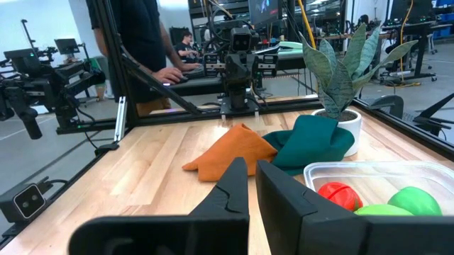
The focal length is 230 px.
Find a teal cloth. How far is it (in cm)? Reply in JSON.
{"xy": [317, 142], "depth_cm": 39.5}
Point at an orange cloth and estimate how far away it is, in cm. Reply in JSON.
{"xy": [240, 144], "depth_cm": 41.2}
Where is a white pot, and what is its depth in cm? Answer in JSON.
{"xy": [352, 125], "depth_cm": 43.6}
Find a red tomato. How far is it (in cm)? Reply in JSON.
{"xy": [338, 192], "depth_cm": 28.5}
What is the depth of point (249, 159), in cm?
41.4
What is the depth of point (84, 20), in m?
4.374
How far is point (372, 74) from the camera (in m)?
0.410
